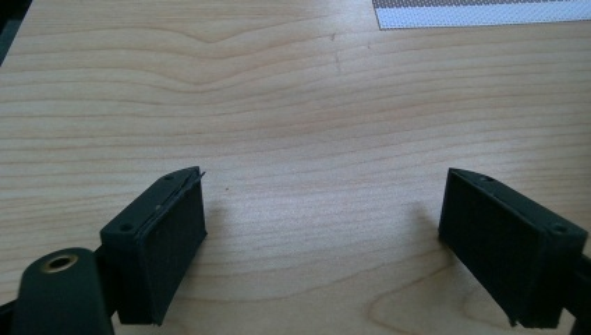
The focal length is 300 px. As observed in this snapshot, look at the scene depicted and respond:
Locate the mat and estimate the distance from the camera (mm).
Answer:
(481, 13), 146 mm

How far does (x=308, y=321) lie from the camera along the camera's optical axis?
9.0 centimetres

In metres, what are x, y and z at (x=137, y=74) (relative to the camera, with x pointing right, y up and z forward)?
(-0.069, 0.041, 0.132)

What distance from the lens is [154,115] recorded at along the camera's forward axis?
0.12 metres

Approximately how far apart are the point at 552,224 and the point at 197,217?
8.2 cm

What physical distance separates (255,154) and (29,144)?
0.09 meters

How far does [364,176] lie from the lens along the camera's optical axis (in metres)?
0.11

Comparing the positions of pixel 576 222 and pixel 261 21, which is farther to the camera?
pixel 261 21

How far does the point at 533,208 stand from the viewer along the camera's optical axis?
65mm

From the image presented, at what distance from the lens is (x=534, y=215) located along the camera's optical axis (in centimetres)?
6.3

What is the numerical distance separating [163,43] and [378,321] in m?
0.14

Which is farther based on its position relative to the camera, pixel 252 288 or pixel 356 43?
pixel 356 43

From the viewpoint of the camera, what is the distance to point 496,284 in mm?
70

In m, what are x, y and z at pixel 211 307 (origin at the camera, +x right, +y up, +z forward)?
(-0.026, -0.043, 0.092)

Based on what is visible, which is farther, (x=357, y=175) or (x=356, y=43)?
(x=356, y=43)

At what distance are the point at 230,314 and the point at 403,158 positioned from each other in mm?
80

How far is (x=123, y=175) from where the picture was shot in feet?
0.36

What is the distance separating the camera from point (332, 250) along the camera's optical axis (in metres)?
0.10
